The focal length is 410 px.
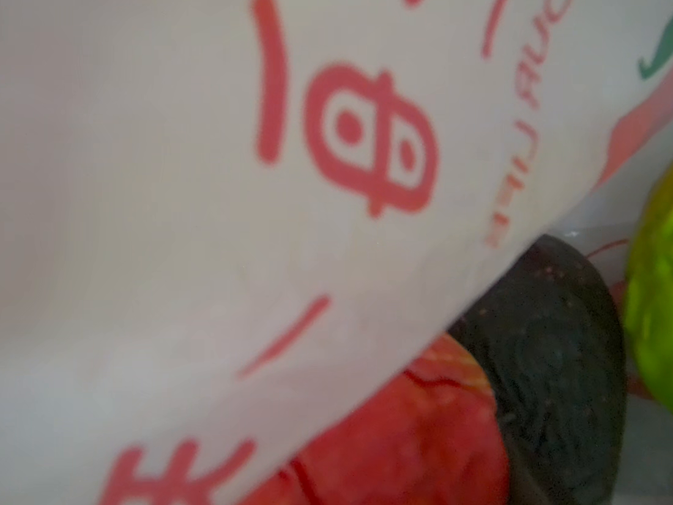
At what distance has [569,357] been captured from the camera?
0.320 feet

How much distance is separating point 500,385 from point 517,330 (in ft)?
0.04

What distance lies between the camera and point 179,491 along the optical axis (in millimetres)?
67

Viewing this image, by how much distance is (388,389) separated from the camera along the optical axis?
0.08 meters

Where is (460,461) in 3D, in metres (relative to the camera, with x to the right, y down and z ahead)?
(0.021, 0.033, 0.074)

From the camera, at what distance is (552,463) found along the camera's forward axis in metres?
0.10

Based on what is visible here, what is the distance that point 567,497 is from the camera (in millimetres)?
74

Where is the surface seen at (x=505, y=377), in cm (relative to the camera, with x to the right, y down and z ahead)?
(3.8, 2.6, 9.7)

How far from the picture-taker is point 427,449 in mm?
73

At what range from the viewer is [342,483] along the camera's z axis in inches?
2.73

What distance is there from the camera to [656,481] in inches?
4.86

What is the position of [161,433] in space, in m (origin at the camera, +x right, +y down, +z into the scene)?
(-0.027, 0.026, 0.067)

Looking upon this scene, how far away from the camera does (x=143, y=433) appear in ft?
0.22
